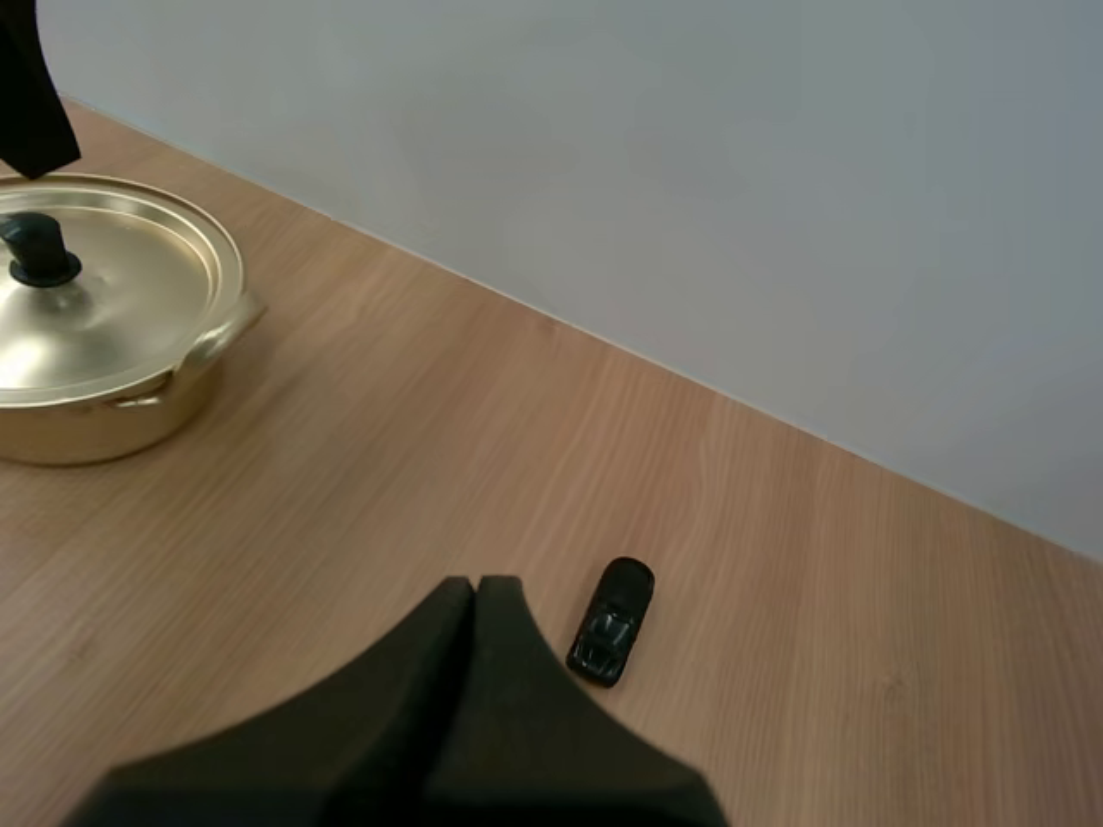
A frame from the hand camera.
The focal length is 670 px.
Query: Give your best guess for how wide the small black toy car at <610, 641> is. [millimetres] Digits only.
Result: 28
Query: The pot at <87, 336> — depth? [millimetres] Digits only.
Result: 294
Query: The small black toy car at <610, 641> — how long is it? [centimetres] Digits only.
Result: 6.5
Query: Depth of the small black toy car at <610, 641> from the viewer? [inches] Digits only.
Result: 12.7
